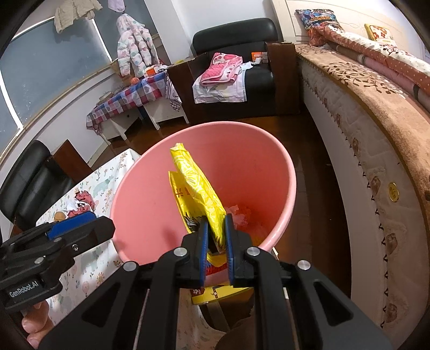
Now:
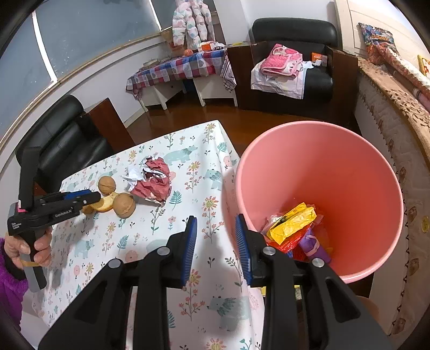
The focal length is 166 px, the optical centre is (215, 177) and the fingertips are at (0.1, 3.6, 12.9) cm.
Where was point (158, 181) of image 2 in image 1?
[83, 209]
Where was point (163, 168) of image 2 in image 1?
[87, 198]
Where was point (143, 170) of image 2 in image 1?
[75, 202]
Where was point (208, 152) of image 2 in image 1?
[116, 179]
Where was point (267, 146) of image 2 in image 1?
[152, 161]
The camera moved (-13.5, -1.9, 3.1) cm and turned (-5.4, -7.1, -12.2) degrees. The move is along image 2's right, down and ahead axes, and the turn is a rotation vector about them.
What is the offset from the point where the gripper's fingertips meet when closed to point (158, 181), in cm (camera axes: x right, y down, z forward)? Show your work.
Match in image 1: (83, 209)
Lens distortion: too large to triangulate
Depth by eye ≈ 23.0 cm
Right of the camera ≈ -8.3 cm
Down from the camera ≈ 0.5 cm
Offset = (right, down, depth) - fingertips = (-8.3, 0.5, 23.0) - (0.1, 3.6, 12.9) = (-8.4, -3.1, 10.1) cm
Between the fingers? no
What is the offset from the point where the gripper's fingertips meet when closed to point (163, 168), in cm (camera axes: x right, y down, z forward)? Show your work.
Match in image 1: (87, 198)
Lens distortion: too large to triangulate
Depth by eye ≈ 24.8 cm
Right of the camera ≈ -8.1 cm
Down from the camera ≈ -1.5 cm
Offset = (right, down, depth) - fingertips = (-8.1, -1.5, 24.8) - (0.1, 3.6, 12.9) = (-8.2, -5.1, 11.9) cm
Between the fingers? no
